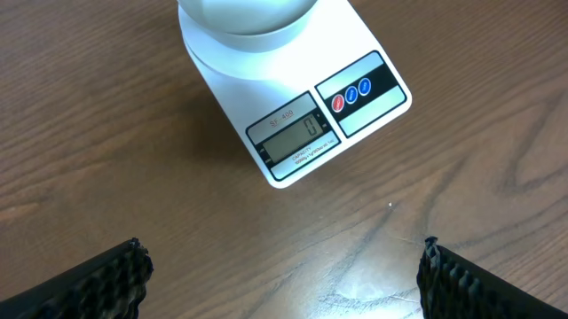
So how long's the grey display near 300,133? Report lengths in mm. Roughly 51 millimetres.
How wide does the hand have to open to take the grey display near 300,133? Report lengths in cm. Probably around 1.9 centimetres.
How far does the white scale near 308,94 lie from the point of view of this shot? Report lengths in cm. Looks like 25.6 centimetres.
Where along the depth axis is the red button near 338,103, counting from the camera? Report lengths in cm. 25.7 centimetres, roughly.
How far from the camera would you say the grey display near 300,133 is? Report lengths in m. That's 0.255 metres.
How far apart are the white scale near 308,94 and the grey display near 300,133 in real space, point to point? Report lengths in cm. 3.6 centimetres or so.
